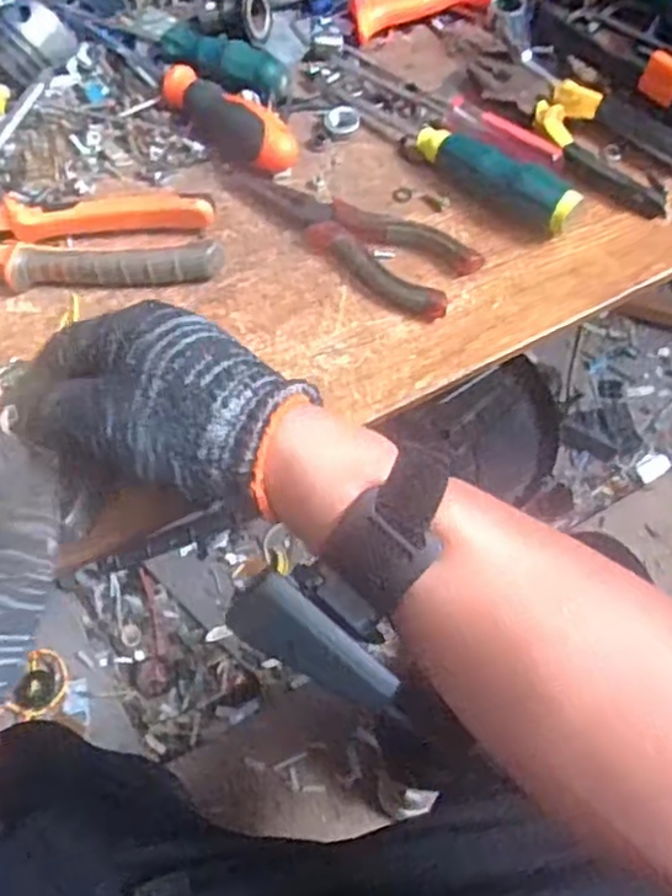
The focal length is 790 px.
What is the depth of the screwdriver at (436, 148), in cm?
48.4
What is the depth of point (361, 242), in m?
0.455
